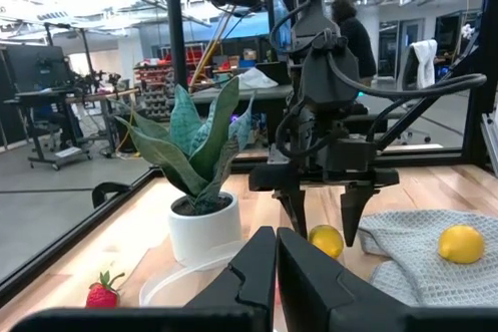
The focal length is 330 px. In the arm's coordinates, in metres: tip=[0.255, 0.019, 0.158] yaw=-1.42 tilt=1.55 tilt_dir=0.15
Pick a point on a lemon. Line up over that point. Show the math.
Lemon: pixel (461, 242)
Going straight down, the gripper lands: below the image
Offset right in the image ≈ 0.213 m
Offset up in the image ≈ 0.209 m
Image right, in the arm's axes = (cos(yaw), sin(yaw)) = (cos(-1.42), sin(-1.42)) = (0.150, -0.989)
Image up, in the arm's axes = (-sin(yaw), cos(yaw)) = (0.989, 0.150)
Move = offset right · image right + offset up · image up = 0.213 · (0.150, -0.989) + 0.209 · (0.989, 0.150) = (0.239, -0.179) m
Goal = tip + move = (0.255, 0.019) + (0.239, -0.179) = (0.494, -0.160) m
Length of the move = √(0.239² + (-0.179)²) = 0.299 m
Lined up before the move (within 0.02 m)? 0.299 ≥ 0.02, so no
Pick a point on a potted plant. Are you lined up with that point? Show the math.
Potted plant: pixel (192, 149)
Going straight down, the gripper lands: below the image
Offset right in the image ≈ -0.078 m
Offset up in the image ≈ 0.291 m
Image right, in the arm's axes = (cos(yaw), sin(yaw)) = (cos(-1.42), sin(-1.42)) = (0.150, -0.989)
Image up, in the arm's axes = (-sin(yaw), cos(yaw)) = (0.989, 0.150)
Move = offset right · image right + offset up · image up = -0.078 · (0.150, -0.989) + 0.291 · (0.989, 0.150) = (0.276, 0.121) m
Goal = tip + move = (0.255, 0.019) + (0.276, 0.121) = (0.531, 0.140) m
Length of the move = √(0.276² + 0.121²) = 0.301 m
Lined up (within 0.02 m)? 0.301 ≥ 0.02, so no
